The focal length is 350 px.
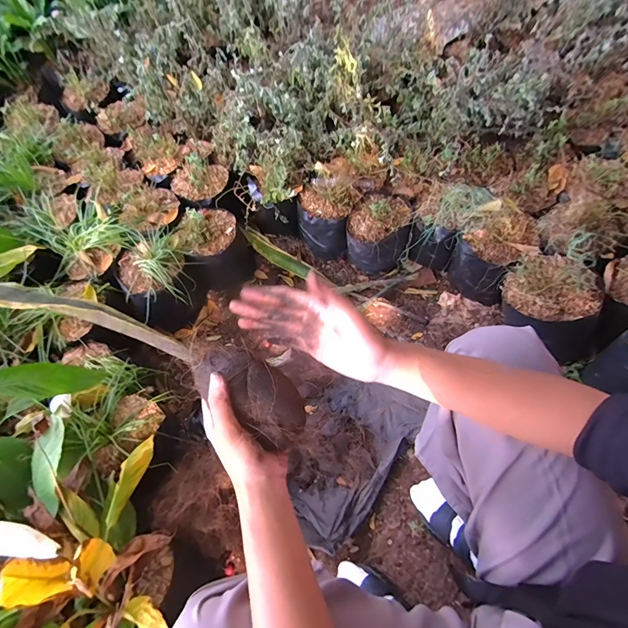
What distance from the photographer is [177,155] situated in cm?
94.4

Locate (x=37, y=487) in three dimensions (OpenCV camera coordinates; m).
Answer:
(-0.394, 0.248, 0.495)

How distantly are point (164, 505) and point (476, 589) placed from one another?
47.6cm

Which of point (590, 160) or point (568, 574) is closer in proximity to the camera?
point (568, 574)

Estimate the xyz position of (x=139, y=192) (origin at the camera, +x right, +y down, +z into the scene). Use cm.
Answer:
(-40.8, -28.5, 81.2)

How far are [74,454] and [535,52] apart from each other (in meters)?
1.228

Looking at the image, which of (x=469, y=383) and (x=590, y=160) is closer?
(x=469, y=383)

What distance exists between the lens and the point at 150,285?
0.744 meters

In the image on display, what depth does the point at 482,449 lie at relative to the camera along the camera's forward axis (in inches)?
15.23

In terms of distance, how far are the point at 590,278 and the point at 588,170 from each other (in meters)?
0.269

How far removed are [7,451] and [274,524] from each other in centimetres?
49.7

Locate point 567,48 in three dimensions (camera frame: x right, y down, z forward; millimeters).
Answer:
(639, -670, 877)

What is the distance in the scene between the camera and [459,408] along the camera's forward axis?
331 mm

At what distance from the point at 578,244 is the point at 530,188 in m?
0.188

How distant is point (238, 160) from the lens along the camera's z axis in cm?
86.0

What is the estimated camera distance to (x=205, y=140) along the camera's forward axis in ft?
3.186

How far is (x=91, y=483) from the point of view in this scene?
57.6 cm

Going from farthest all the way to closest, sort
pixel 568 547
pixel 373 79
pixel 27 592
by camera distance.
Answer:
1. pixel 373 79
2. pixel 27 592
3. pixel 568 547

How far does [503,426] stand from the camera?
0.332 metres

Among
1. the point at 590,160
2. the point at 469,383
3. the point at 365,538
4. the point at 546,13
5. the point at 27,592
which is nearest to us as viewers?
the point at 469,383

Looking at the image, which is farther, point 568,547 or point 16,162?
point 16,162

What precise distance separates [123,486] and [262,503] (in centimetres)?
37.4

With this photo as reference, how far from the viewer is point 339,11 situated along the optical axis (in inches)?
34.86
